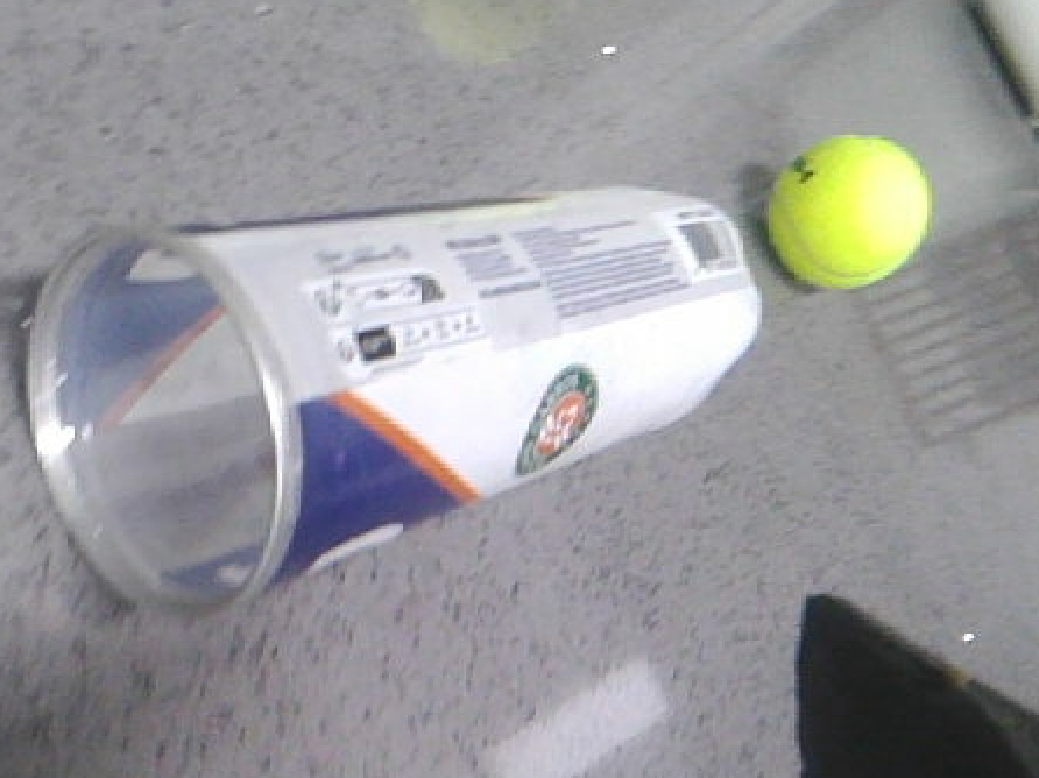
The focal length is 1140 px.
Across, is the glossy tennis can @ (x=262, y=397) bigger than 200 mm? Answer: no
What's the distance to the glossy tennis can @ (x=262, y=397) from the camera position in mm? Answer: 194 mm from the camera.
